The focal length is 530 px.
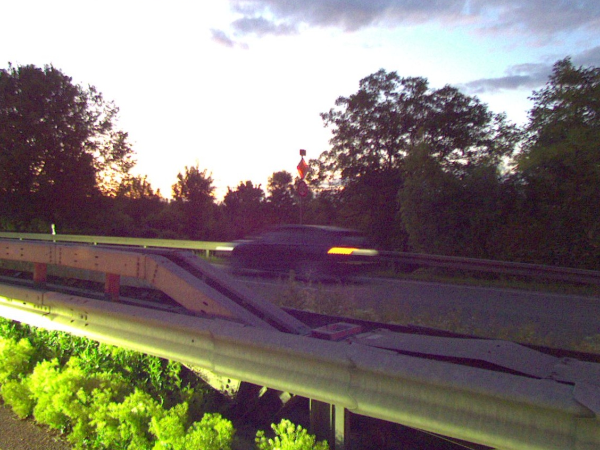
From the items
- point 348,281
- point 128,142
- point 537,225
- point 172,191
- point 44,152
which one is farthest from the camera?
point 172,191

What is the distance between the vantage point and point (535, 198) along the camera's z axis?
60.2 ft

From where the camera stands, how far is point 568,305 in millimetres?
11305

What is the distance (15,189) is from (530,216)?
2950 centimetres

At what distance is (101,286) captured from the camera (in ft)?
28.7

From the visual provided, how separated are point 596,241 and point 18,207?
3363 cm

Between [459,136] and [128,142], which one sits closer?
[459,136]

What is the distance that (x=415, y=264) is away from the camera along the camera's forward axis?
44.4 ft

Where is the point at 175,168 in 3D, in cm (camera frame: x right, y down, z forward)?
(-1019, -447, 4240)

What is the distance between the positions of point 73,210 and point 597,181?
28.8 metres

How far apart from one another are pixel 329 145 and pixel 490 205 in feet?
57.9

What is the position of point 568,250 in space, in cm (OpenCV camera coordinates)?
(785, 70, 1677)

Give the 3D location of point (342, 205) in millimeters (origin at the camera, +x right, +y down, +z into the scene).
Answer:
(2654, -1225, 34450)

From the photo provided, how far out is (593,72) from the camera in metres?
15.7

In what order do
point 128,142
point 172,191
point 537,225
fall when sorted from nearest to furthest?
point 537,225 < point 128,142 < point 172,191

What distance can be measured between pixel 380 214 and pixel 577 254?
1676 centimetres

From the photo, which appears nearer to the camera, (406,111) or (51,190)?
(51,190)

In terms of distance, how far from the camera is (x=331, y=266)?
43.9 feet

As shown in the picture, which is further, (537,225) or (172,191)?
(172,191)

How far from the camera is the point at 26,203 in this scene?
3403 cm

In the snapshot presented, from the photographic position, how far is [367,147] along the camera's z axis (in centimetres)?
3580

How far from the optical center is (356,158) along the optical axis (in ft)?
110

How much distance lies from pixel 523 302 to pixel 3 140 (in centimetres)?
3200
